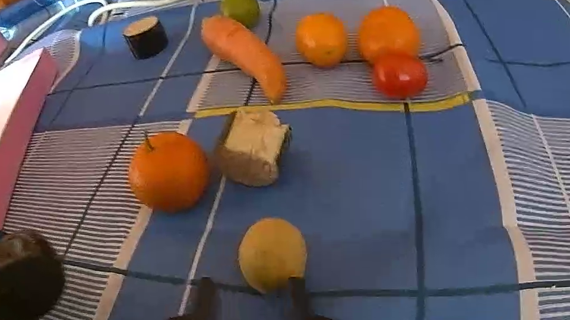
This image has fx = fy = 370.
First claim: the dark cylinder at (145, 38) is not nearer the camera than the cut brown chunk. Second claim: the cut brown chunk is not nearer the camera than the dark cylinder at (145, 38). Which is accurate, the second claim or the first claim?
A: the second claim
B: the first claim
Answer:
B
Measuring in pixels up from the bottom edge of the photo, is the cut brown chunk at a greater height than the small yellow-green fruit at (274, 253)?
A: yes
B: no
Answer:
A
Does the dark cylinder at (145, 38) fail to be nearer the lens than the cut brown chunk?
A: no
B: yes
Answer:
B
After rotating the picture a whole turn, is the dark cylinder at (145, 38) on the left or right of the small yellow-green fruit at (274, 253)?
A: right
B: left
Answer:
B
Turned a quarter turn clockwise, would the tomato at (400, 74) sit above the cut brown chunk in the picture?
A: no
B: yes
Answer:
A
